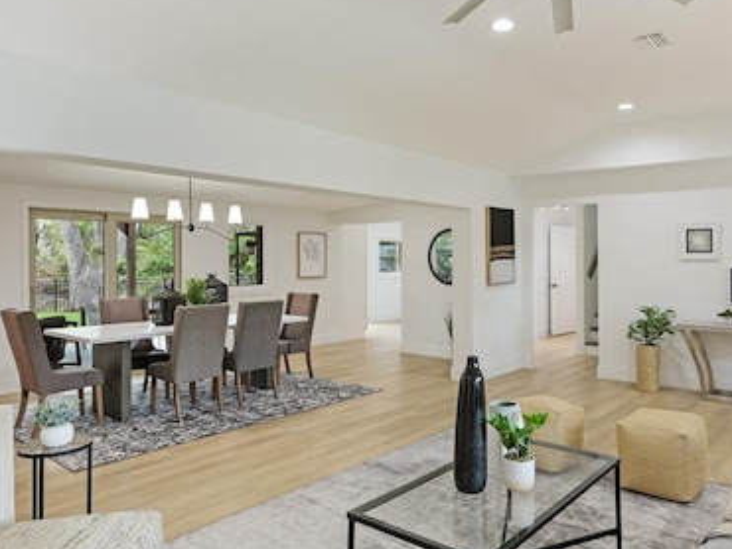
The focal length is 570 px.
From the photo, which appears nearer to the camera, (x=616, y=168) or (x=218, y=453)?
(x=218, y=453)

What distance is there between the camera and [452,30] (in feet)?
10.9

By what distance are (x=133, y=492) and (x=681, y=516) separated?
308cm

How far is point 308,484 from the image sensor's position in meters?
3.55

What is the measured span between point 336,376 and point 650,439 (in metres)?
4.25

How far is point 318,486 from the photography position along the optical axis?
3.51 m

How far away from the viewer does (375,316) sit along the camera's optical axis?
41.9 feet

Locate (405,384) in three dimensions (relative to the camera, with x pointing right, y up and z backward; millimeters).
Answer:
(466, -1215, -6353)

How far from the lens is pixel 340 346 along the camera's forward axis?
9171mm

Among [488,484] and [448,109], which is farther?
[448,109]

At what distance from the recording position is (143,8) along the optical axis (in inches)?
117

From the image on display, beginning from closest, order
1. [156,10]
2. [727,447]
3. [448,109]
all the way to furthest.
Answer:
[156,10], [727,447], [448,109]

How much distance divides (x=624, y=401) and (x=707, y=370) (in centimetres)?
104

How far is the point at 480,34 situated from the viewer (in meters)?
3.39

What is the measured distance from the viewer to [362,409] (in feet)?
17.4

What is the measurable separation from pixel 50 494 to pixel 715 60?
5057 mm

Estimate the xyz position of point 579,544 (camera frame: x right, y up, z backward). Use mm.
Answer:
(935, -1172, -2419)

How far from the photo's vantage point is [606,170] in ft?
19.8

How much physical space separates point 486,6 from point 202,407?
4.21m

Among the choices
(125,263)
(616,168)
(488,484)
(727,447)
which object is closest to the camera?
(488,484)

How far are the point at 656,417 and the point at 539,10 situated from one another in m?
2.44

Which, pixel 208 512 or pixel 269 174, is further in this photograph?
pixel 269 174

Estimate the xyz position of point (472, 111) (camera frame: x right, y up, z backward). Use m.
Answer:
(0.94, 1.41, -4.82)
